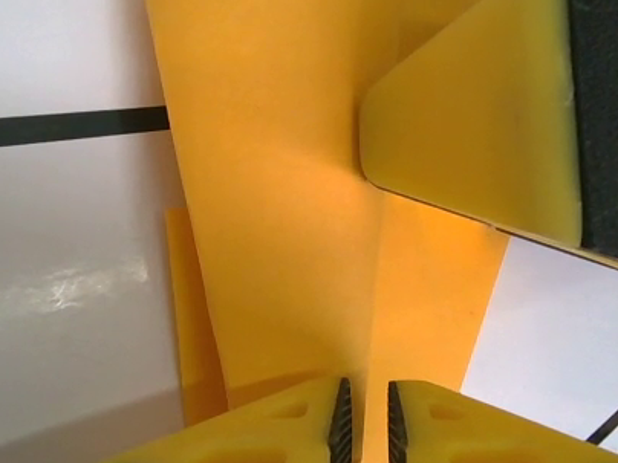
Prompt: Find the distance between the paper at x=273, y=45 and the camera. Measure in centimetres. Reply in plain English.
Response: The paper at x=273, y=45 is at a depth of 10.5 cm.

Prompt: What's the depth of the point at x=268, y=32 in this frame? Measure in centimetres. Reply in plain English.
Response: From the lens, the point at x=268, y=32 is about 10.5 cm away.

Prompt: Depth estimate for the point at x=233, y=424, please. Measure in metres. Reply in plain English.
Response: The distance between the lens and the point at x=233, y=424 is 0.078 m.

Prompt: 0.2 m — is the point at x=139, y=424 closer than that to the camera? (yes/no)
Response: Yes

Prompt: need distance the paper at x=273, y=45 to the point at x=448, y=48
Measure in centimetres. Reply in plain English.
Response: Going straight from the paper at x=273, y=45 to the point at x=448, y=48 covers 3.7 cm.

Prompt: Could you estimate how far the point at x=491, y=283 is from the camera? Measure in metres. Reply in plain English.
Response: The estimated depth of the point at x=491, y=283 from the camera is 0.143 m.

